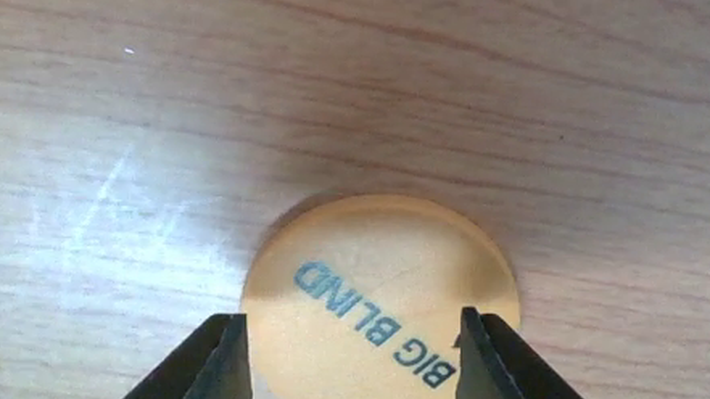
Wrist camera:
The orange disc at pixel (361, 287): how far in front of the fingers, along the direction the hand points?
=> about 0.4 inches
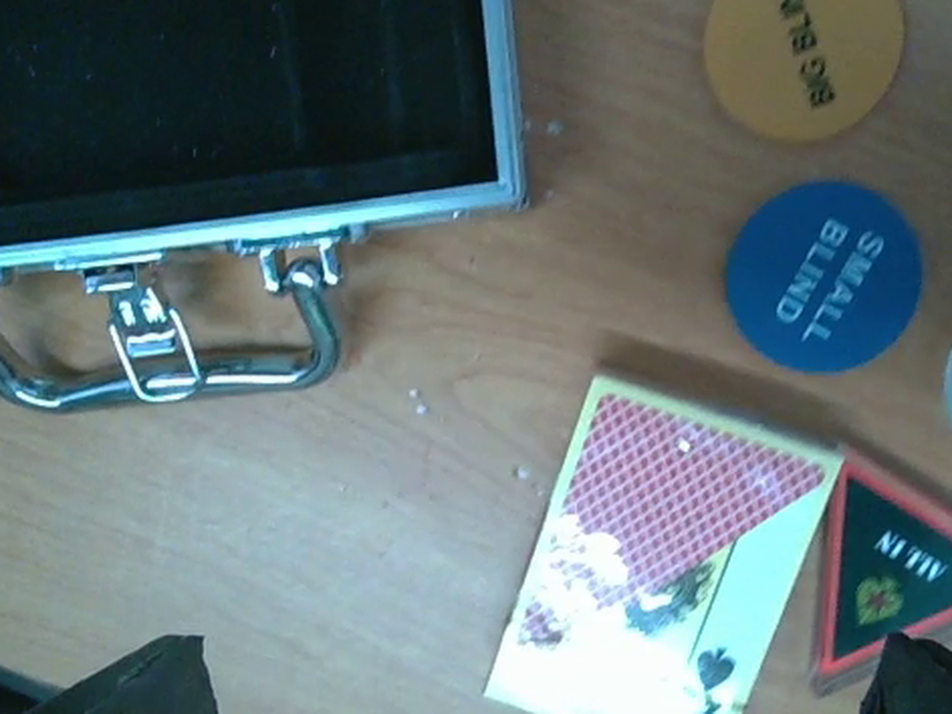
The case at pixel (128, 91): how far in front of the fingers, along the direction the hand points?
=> about 5.6 inches
